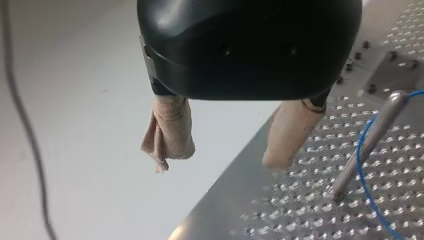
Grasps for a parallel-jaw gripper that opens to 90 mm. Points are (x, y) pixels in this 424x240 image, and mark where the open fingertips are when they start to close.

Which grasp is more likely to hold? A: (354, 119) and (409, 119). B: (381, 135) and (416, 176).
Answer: A

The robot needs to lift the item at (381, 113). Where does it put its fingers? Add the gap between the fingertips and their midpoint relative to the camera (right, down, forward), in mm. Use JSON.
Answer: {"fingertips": [[362, 127], [407, 124]], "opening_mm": 34, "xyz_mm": [126, -2, 226]}

